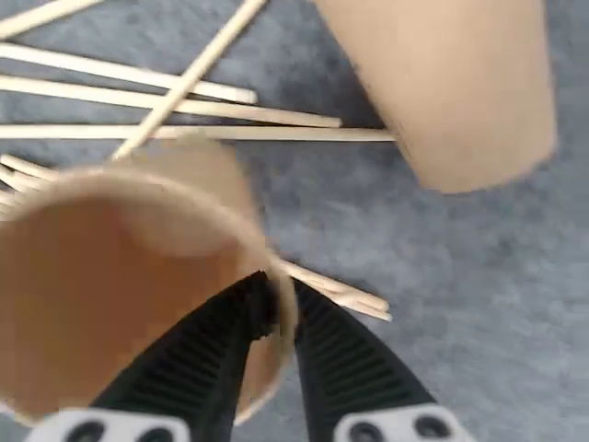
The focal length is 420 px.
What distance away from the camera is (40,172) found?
18.8 cm

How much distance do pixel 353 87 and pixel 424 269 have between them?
10.0cm

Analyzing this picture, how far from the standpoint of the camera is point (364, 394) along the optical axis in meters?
0.085

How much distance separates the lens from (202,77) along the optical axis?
182mm

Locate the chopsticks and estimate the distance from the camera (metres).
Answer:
[185, 110], 0.183 metres

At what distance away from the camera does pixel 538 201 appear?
0.209 m

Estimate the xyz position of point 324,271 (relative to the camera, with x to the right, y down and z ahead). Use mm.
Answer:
(18, 29, 215)

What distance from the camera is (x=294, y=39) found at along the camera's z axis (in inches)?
7.04

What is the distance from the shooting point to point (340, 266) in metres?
0.215

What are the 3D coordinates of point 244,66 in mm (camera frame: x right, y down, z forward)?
(-20, -64, 181)

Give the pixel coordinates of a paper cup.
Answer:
(121,259)

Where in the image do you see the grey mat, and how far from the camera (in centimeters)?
(479, 305), 22.8 centimeters

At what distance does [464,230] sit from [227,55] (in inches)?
5.57

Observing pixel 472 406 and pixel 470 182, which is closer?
pixel 470 182

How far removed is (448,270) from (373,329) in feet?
0.168

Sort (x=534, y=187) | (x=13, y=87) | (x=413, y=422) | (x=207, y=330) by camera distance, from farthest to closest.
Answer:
1. (x=534, y=187)
2. (x=13, y=87)
3. (x=207, y=330)
4. (x=413, y=422)

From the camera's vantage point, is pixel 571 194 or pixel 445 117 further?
pixel 571 194

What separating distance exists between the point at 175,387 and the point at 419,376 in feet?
0.638

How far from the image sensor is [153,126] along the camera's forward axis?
18.4 cm

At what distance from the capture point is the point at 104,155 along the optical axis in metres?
0.189
